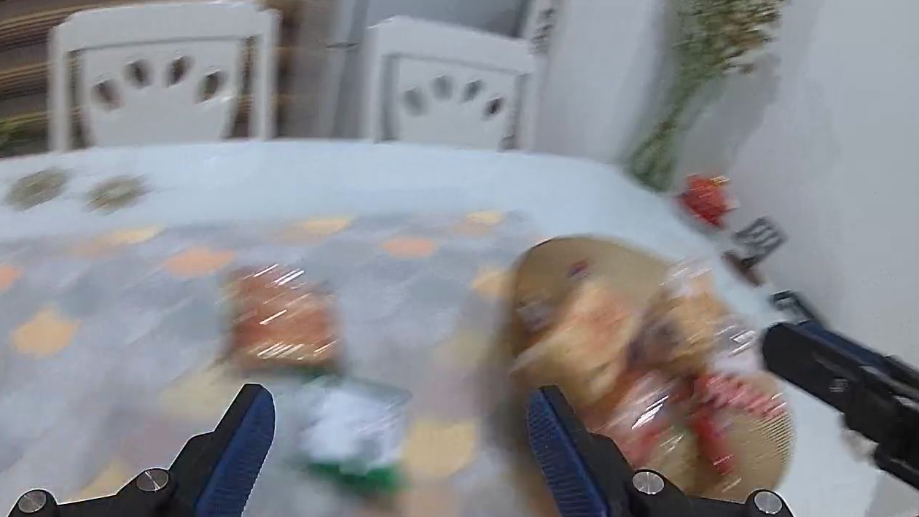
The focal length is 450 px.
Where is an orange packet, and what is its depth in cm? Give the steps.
Location: (285, 321)
Edge pixels: (229, 318), (337, 316)
Size in the image = √((337 - 229)² + (318 - 316)²) = 108 px
True size ≈ 7.2 cm
Depth = focal length × true size / size in the image = 450 × 7.2 / 108 = 30.0 cm
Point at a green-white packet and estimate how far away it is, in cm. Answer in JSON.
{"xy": [353, 435], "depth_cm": 24.5}
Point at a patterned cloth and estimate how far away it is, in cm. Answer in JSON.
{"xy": [38, 297], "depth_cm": 27.1}
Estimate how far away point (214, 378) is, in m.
0.271
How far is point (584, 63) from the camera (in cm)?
78.0
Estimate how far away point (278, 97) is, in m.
1.594
